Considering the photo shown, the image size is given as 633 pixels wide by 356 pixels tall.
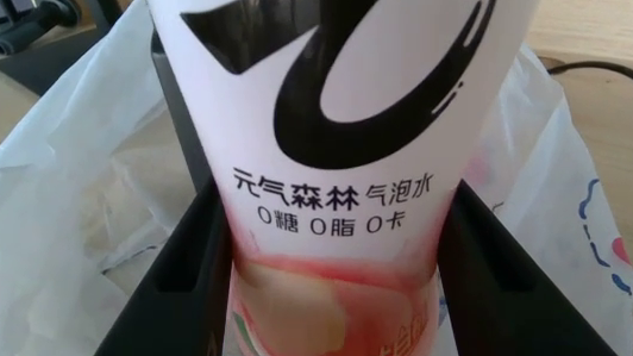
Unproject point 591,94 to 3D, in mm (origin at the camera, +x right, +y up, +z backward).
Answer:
(201, 61, -291)

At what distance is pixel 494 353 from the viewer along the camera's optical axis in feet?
0.238

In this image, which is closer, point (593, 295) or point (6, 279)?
point (593, 295)

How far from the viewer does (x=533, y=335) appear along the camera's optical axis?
2.67 inches

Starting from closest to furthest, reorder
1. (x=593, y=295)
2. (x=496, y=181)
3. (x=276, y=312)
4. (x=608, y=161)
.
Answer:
(x=276, y=312) → (x=593, y=295) → (x=496, y=181) → (x=608, y=161)

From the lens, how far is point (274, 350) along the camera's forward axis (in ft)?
0.331

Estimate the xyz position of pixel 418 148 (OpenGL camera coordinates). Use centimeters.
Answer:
(1.7, 0.5, -6.6)

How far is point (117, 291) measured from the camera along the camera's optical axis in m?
0.175

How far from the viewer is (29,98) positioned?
38.3cm

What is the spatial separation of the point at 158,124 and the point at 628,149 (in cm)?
27.9

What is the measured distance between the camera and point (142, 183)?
0.218 meters

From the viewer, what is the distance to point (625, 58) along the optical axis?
0.335m

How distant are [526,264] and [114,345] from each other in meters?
0.081

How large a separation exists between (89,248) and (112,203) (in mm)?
27

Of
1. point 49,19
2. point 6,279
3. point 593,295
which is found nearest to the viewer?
point 593,295

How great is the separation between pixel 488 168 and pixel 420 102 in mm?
146

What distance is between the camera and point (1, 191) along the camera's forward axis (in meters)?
0.155

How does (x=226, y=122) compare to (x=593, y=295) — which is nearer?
(x=226, y=122)

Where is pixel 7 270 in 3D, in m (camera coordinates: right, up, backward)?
(-0.123, -0.037, -0.149)

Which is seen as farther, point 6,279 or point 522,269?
point 6,279

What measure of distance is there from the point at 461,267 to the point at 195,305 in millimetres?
59

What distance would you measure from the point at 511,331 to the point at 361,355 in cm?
4.0

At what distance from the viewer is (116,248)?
19.3cm
